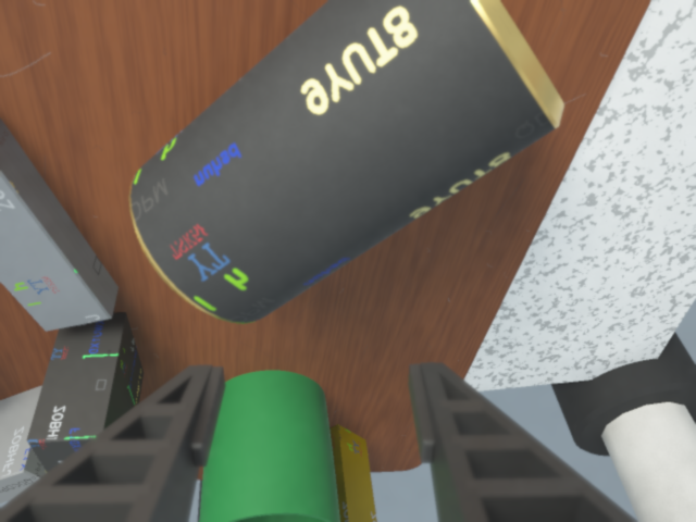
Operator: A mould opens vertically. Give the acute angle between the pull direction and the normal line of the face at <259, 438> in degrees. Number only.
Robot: 89
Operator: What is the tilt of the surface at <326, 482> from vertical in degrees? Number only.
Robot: 1
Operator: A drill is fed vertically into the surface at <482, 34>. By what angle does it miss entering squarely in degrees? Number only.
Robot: 30
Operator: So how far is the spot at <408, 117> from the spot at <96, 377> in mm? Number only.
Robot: 183
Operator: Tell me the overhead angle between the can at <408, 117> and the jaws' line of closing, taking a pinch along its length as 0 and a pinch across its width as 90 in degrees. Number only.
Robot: 40
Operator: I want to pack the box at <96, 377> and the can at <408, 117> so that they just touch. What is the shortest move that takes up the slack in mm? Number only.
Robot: 82
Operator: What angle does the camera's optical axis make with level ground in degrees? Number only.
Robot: 44
